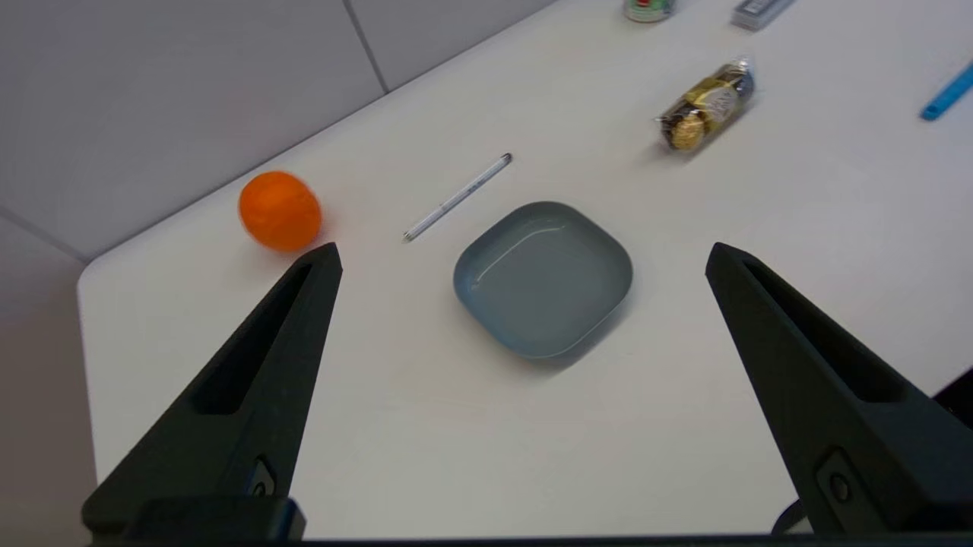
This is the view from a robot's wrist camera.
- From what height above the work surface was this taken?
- 0.377 m
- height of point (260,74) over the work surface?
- 0.095 m
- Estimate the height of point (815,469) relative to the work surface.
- 0.282 m
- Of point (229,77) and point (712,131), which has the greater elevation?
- point (229,77)
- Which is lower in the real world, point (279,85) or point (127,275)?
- point (127,275)
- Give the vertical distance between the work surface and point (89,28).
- 0.196 m
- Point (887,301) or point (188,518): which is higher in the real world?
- point (188,518)
